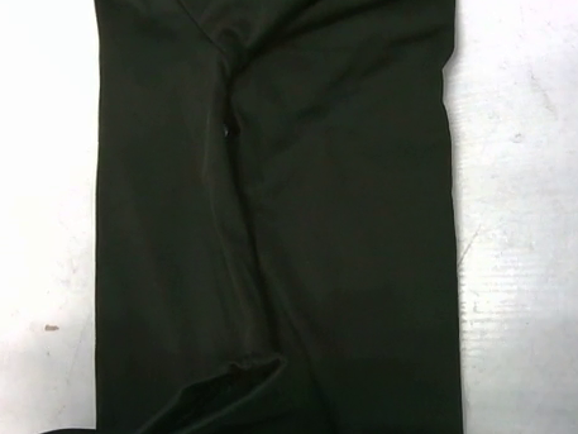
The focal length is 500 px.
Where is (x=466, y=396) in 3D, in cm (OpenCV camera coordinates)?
(8.0, 8.1, 21.7)

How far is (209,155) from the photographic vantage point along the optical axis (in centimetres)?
28.6

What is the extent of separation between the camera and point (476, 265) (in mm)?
224

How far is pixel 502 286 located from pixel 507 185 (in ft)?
0.15

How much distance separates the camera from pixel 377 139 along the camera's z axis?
0.821 feet

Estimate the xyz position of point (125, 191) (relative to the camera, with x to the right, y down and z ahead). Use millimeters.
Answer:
(-100, -15, 311)

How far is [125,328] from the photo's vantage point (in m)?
0.29

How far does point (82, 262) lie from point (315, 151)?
0.16 m

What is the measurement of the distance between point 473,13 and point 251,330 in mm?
191

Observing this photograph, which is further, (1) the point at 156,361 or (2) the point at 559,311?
(1) the point at 156,361

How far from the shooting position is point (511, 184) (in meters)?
0.22

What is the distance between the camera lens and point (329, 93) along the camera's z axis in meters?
0.27

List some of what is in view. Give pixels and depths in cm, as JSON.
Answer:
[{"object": "strip", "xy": [275, 133], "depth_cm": 27.9}]

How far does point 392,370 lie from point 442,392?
0.077 ft

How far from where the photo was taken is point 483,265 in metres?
0.22

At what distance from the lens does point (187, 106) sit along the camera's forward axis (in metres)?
0.30

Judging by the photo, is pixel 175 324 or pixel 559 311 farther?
pixel 175 324
